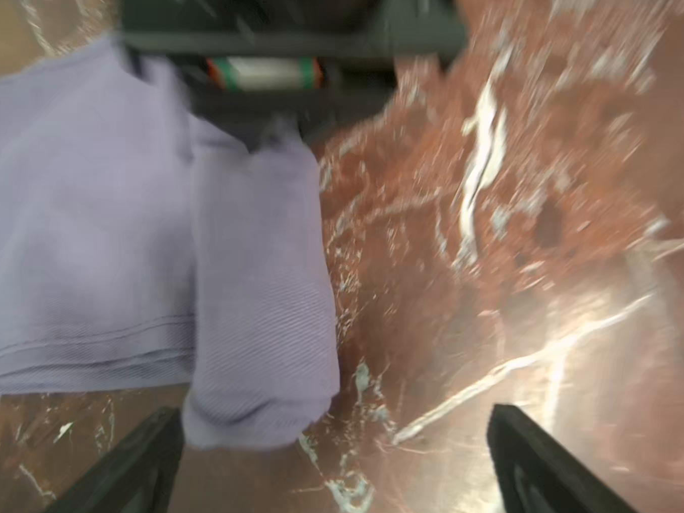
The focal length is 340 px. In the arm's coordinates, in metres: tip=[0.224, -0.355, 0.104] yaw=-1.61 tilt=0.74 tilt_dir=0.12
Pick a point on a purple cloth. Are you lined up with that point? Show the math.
Purple cloth: pixel (264, 283)
Where the gripper would land, going straight down: (358, 372)
Gap right in the picture ≈ -0.037 m
Gap up in the picture ≈ 0.040 m
Picture right, in the arm's axes = (cos(yaw), sin(yaw)) = (cos(-1.61), sin(-1.61)) = (-0.039, -0.999)
Picture up, in the arm's axes = (-sin(yaw), cos(yaw)) = (0.999, -0.039)
Move = gap right · picture right + gap up · picture up = -0.037 · (-0.039, -0.999) + 0.040 · (0.999, -0.039) = (0.041, 0.035) m
Target = tip + move = (0.224, -0.355) + (0.041, 0.035) = (0.265, -0.320) m
Length of the move = √(0.041² + 0.035²) = 0.054 m
Lined up (within 0.02 m)? 0.054 ≥ 0.02, so no
